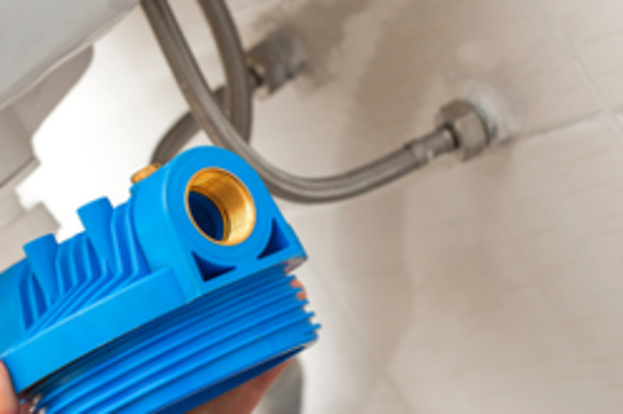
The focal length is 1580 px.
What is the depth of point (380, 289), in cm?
81.5
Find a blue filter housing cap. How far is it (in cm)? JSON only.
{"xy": [151, 302], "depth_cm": 55.3}
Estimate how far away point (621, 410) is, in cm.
74.4
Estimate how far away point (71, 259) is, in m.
0.601
